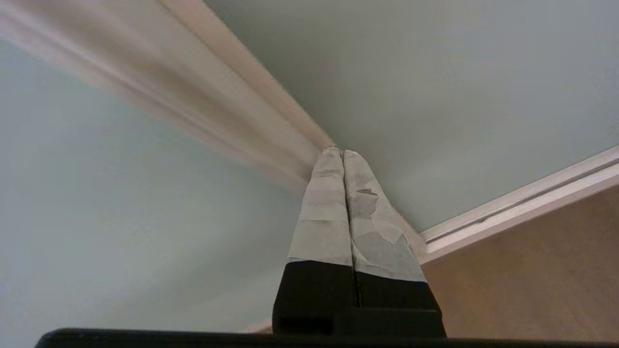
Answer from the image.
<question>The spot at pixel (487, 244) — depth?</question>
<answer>About 28.3 inches.</answer>
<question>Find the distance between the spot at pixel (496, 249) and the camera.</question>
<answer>About 28.0 inches.</answer>
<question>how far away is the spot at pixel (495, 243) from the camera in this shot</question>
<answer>About 28.1 inches.</answer>
